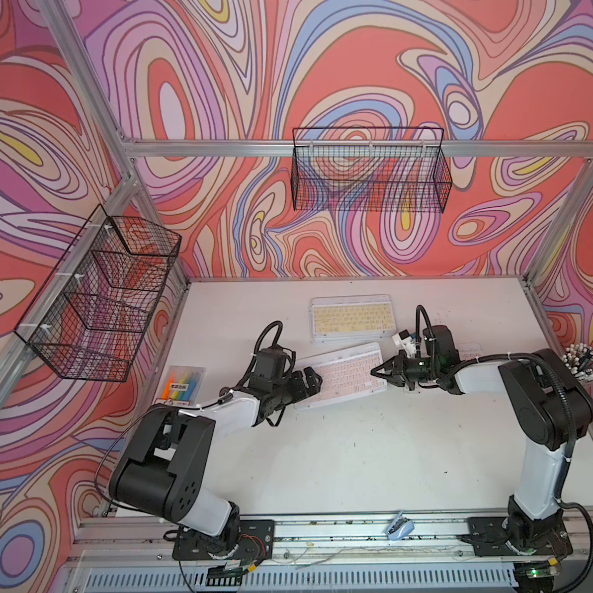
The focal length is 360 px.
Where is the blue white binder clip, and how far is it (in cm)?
(400, 527), 74.9 cm
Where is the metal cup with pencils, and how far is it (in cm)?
(585, 361), 84.4 cm
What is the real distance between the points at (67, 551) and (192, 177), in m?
0.898
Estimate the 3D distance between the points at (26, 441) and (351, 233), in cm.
90.5
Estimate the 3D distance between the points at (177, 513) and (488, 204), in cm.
103.7
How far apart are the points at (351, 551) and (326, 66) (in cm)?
102.9
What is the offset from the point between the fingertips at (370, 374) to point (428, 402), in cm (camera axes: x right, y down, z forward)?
15.3, 7.6, 1.3
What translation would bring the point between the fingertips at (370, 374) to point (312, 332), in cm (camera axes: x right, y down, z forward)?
-16.0, -9.9, 13.0
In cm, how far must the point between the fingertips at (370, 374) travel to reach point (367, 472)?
23.3
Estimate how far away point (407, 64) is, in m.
0.800
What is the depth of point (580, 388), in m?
0.544
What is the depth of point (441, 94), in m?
0.848
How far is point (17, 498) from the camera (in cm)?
62.5
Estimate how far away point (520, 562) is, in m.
0.735
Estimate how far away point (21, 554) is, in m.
0.649
